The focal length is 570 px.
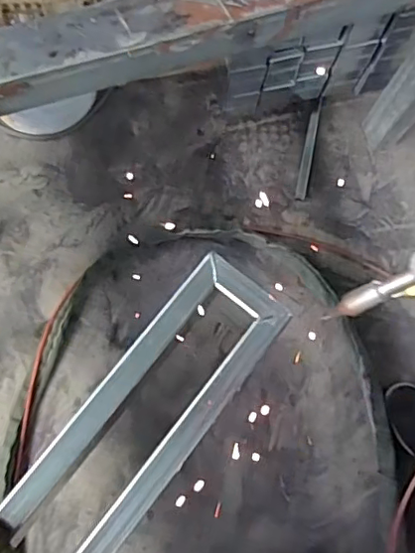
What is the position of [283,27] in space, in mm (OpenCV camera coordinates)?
(102, -339, 749)

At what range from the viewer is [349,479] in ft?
3.955

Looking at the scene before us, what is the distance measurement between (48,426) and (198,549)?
0.379m

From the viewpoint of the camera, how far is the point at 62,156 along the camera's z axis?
1.325 metres

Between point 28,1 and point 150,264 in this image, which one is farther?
point 150,264

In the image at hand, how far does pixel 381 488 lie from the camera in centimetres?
119.7

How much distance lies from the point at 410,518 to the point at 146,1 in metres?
1.085

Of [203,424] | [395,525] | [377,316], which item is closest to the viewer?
[203,424]

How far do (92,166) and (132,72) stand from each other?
2.012ft

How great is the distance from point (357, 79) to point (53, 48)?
85.1 centimetres

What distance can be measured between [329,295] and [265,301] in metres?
0.877

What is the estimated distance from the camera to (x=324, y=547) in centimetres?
117.8

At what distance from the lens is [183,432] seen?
404mm

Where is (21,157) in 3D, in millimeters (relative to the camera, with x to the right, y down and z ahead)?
(-447, -288, 1311)

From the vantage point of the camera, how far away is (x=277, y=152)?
136.8 cm

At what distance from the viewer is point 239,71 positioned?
3.808 ft

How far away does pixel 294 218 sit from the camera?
1.334 m

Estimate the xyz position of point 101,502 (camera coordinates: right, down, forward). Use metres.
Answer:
(-0.211, 0.439, 1.154)

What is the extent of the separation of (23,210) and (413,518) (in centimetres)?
104.4

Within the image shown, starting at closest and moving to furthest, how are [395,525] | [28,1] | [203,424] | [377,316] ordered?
[203,424] → [28,1] → [395,525] → [377,316]

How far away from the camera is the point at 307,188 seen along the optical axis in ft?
4.421

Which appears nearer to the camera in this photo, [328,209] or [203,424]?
[203,424]

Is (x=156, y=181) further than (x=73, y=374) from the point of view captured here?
Yes
